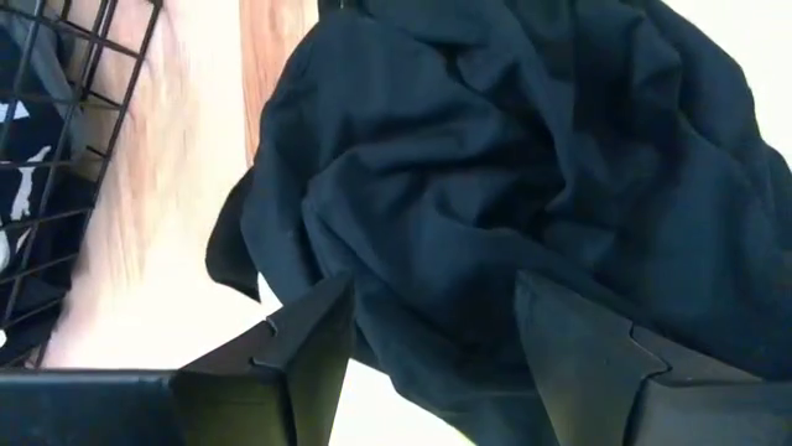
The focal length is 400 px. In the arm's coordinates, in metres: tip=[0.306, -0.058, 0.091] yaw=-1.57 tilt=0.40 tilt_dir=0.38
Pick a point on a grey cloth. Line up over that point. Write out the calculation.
Grey cloth: pixel (45, 62)
Where the gripper would land: (437, 294)
Gap right in the image ≈ -0.175 m
Gap up in the image ≈ 0.092 m
Image right, in the arm's axes = (cos(yaw), sin(yaw)) = (cos(-1.57), sin(-1.57)) = (0.001, -1.000)
Image up, in the arm's axes = (-sin(yaw), cos(yaw)) = (1.000, 0.001)
Move = gap right × image right + gap up × image up = -0.175 × (0.001, -1.000) + 0.092 × (1.000, 0.001) = (0.092, 0.175) m
Target = tip + move = (0.306, -0.058) + (0.092, 0.175) = (0.398, 0.117) m
Distance to move = √(0.092² + 0.175²) = 0.198 m
Already lined up (within 0.02 m)? 0.198 ≥ 0.02, so no
